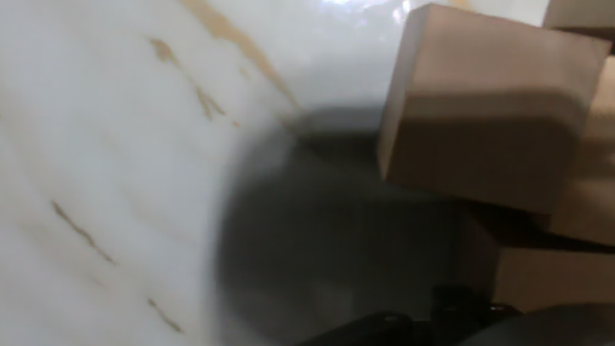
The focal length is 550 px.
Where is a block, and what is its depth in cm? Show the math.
Pixel: (493, 85)
Endpoints: (471, 198), (509, 21)
Apparent size = sqrt((509 - 471)^2 + (198 - 21)^2) = 181 px
Actual size ≈ 5.7 cm
Depth = focal length * actual size / apparent size = 550 * 5.7 / 181 = 17.3 cm
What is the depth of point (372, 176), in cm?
24.0
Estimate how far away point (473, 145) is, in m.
0.18
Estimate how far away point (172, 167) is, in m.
0.24
